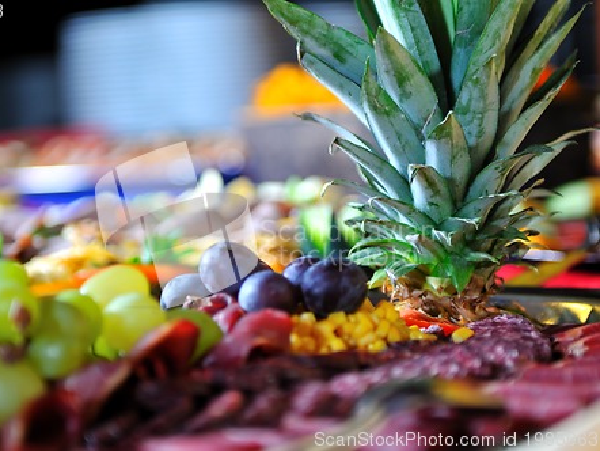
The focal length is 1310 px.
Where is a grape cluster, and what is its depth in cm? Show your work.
Position in the image: (265, 285)
Edges: (167, 285), (365, 285)
Size in pixels = 365 − 167 = 198 px
Real size ≈ 6.5 cm
Distance = focal length × real size / size in pixels = 1310 × 6.5 / 198 = 43.0 cm
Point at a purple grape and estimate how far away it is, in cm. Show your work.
Position in the image: (333, 287)
Edges: (302, 290), (365, 283)
Size in pixels = √((365 − 302)² + (290 − 283)²) = 63 px
Real size ≈ 2.1 cm
Distance = focal length × real size / size in pixels = 1310 × 2.1 / 63 = 43.7 cm
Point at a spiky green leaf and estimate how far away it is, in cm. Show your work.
Position in the image: (528, 76)
Edges: (500, 135), (581, 10)
Size in pixels = √((581 − 500)² + (135 − 10)²) = 149 px
Real size ≈ 5.6 cm
Distance = focal length × real size / size in pixels = 1310 × 5.6 / 149 = 49.2 cm
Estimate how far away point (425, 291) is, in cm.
51.8
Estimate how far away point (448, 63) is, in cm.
49.9
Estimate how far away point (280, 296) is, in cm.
41.8
